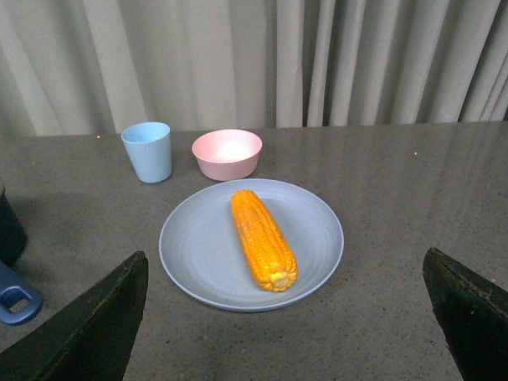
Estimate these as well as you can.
the plate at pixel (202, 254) or the corn nearest fingertips	the corn
